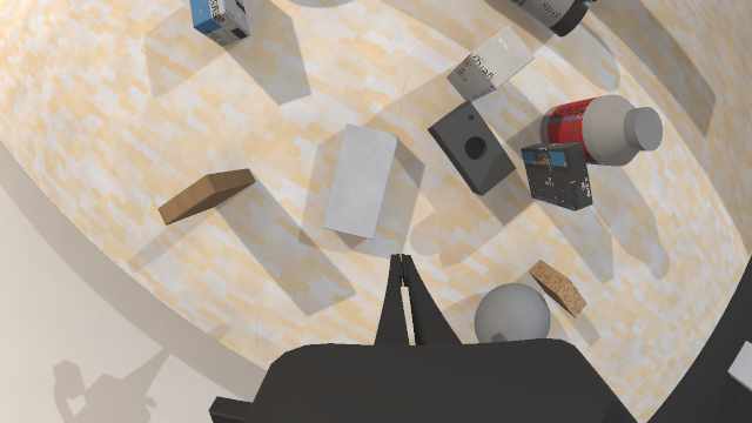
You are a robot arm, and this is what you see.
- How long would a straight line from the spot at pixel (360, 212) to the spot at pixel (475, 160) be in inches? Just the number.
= 4.0
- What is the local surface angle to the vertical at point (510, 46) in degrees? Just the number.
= 90
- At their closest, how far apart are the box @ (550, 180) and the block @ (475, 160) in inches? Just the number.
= 0.8
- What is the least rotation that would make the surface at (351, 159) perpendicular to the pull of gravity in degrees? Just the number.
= 0
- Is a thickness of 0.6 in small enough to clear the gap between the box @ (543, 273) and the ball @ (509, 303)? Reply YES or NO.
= NO
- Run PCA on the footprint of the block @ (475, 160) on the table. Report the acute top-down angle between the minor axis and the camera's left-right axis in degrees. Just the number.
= 34
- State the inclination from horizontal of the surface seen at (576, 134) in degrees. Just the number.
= 90
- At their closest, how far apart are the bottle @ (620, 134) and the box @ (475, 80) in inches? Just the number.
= 2.2
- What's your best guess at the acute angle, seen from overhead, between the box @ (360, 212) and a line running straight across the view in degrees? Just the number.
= 77
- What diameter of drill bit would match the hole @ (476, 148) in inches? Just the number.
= 0.8
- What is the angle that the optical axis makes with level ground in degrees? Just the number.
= 80
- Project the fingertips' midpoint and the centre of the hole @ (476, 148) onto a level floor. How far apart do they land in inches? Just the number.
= 3.6
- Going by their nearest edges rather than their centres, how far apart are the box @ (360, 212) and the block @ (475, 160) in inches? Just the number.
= 1.1
